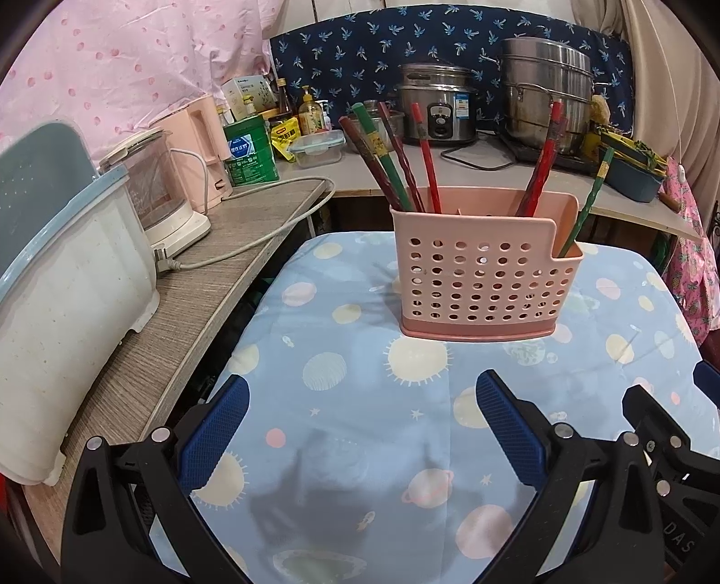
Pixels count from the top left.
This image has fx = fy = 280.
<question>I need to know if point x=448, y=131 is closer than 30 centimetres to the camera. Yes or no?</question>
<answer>No.</answer>
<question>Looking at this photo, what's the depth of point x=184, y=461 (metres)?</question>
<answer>0.057 metres.</answer>
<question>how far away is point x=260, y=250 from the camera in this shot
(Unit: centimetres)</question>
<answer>36.2 centimetres.</answer>
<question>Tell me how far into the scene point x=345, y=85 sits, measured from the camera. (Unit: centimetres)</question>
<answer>88.5 centimetres.</answer>
